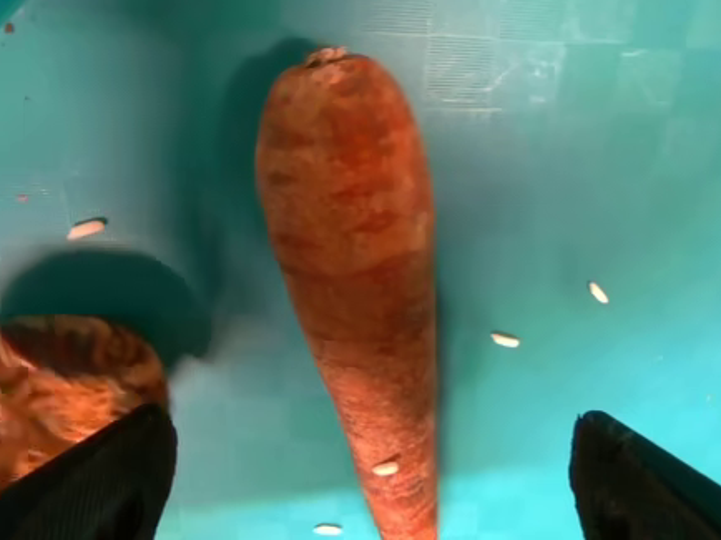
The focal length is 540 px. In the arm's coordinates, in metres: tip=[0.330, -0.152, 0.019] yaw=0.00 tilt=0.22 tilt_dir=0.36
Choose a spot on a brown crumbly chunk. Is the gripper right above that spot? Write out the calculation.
Brown crumbly chunk: pixel (0, 399)
Where the gripper would land: (365, 414)
Gap right in the picture ≈ -0.061 m
Gap up in the picture ≈ 0.009 m
Picture right, in the arm's axes = (cos(yaw), sin(yaw)) = (cos(0.00), sin(0.00)) = (1.000, 0.000)
Picture up, in the arm's axes = (-sin(yaw), cos(yaw)) = (0.000, 1.000)
Move = gap right × picture right + gap up × picture up = -0.061 × (1.000, 0.000) + 0.009 × (0.000, 1.000) = (-0.061, 0.009) m
Goal = tip + move = (0.330, -0.152) + (-0.061, 0.009) = (0.269, -0.143) m
Length of the move = √((-0.061)² + 0.009²) = 0.062 m
Lined up (within 0.02 m)? 0.062 ≥ 0.02, so no
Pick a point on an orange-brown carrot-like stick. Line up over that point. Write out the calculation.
Orange-brown carrot-like stick: pixel (359, 308)
Where the gripper would land: (365, 414)
Gap right in the picture ≈ -0.002 m
Gap up in the picture ≈ 0.025 m
Picture right, in the arm's axes = (cos(yaw), sin(yaw)) = (cos(0.00), sin(0.00)) = (1.000, 0.000)
Picture up, in the arm's axes = (-sin(yaw), cos(yaw)) = (0.000, 1.000)
Move = gap right × picture right + gap up × picture up = -0.002 × (1.000, 0.000) + 0.025 × (0.000, 1.000) = (-0.002, 0.025) m
Goal = tip + move = (0.330, -0.152) + (-0.002, 0.025) = (0.328, -0.127) m
Length of the move = √((-0.002)² + 0.025²) = 0.025 m
Lined up already (within 0.02 m)? 0.025 ≥ 0.02, so no
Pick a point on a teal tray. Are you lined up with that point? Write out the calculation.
Teal tray: pixel (673, 142)
Where the gripper would land: (365, 414)
Gap right in the picture ≈ 0.068 m
Gap up in the picture ≈ 0.045 m
Picture right, in the arm's axes = (cos(yaw), sin(yaw)) = (cos(0.00), sin(0.00)) = (1.000, 0.000)
Picture up, in the arm's axes = (-sin(yaw), cos(yaw)) = (0.000, 1.000)
Move = gap right × picture right + gap up × picture up = 0.068 × (1.000, 0.000) + 0.045 × (0.000, 1.000) = (0.068, 0.045) m
Goal = tip + move = (0.330, -0.152) + (0.068, 0.045) = (0.398, -0.107) m
Length of the move = √(0.068² + 0.045²) = 0.082 m
Lined up (within 0.02 m)? 0.082 ≥ 0.02, so no
